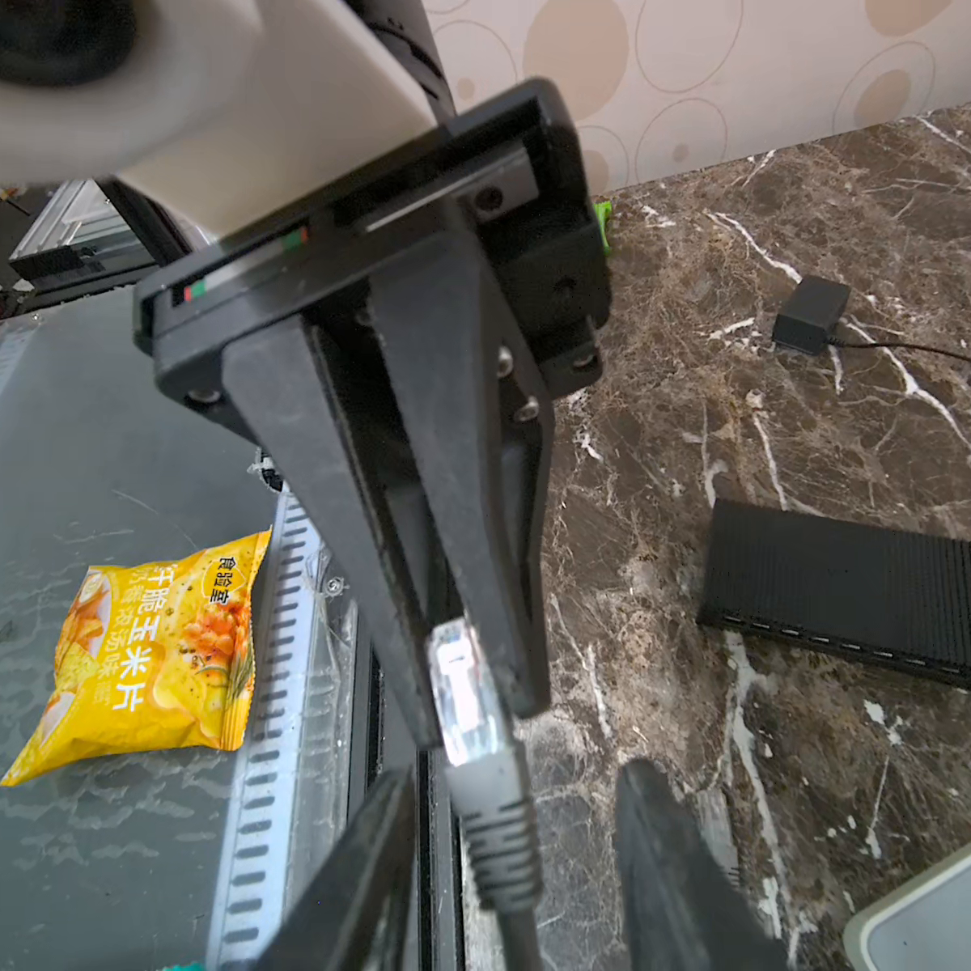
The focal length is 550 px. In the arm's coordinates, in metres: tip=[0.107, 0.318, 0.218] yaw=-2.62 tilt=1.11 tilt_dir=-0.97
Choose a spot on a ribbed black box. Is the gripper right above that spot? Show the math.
Ribbed black box: pixel (887, 598)
Going straight down, the gripper lands at: (512, 791)
Offset right in the image ≈ 0.165 m
Offset up in the image ≈ 0.104 m
Image right, in the arm's axes = (cos(yaw), sin(yaw)) = (cos(-2.62), sin(-2.62)) = (-0.867, -0.498)
Image up, in the arm's axes = (-sin(yaw), cos(yaw)) = (0.498, -0.867)
Move = offset right × image right + offset up × image up = 0.165 × (-0.867, -0.498) + 0.104 × (0.498, -0.867) = (-0.091, -0.172) m
Goal = tip + move = (0.107, 0.318) + (-0.091, -0.172) = (0.016, 0.146) m
Length of the move = √((-0.091)² + (-0.172)²) = 0.195 m
Lined up (within 0.02 m)? 0.195 ≥ 0.02, so no
